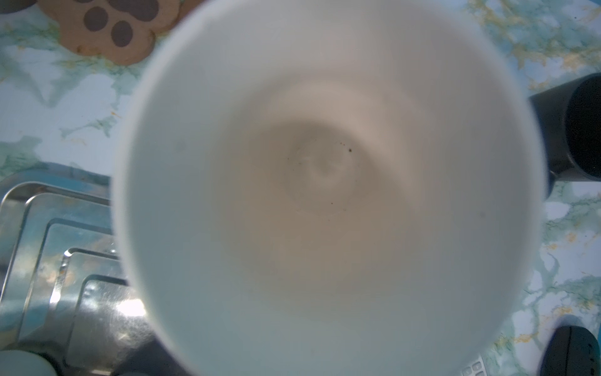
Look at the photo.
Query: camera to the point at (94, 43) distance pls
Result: The depth is 21.6 cm.
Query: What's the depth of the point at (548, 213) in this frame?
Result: It's roughly 29.5 cm from the lens.
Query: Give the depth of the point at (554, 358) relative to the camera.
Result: Roughly 27.2 cm from the viewpoint.
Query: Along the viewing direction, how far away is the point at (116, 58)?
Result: I'd estimate 21.8 cm.
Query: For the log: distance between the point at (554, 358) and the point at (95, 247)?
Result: Just about 55.9 cm.
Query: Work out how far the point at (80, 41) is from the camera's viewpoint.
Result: Roughly 21.5 cm.
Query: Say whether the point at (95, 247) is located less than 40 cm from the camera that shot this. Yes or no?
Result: yes
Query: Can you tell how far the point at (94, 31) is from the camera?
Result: The depth is 21.6 cm.
